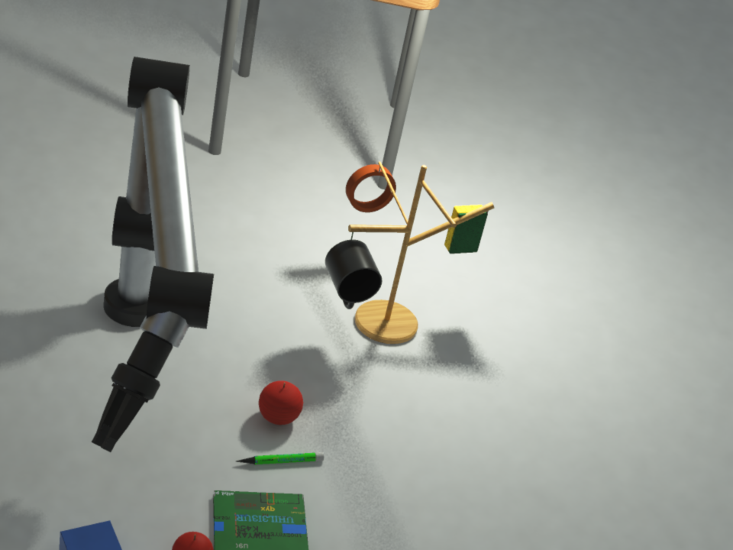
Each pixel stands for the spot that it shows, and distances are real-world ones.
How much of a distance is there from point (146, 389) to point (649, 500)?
0.874 metres

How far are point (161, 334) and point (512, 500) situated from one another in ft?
2.117

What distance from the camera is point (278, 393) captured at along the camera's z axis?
2097 millimetres

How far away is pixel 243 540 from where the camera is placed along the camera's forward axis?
6.251 ft

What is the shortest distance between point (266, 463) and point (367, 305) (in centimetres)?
47.4

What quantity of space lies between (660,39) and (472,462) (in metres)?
2.009

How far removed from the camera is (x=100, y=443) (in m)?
1.920

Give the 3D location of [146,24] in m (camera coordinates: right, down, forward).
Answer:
(-0.561, -0.638, 3.220)

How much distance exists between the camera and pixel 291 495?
1.997 metres

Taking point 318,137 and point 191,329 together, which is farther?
point 318,137

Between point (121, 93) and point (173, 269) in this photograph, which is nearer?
point (173, 269)

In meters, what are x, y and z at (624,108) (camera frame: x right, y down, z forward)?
(0.680, -0.439, 3.330)

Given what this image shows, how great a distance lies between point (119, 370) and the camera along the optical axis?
1904 millimetres

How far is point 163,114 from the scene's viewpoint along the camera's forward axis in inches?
81.47

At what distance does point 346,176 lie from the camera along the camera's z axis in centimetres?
280.8

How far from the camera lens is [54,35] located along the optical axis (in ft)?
10.120

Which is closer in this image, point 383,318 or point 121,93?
point 383,318
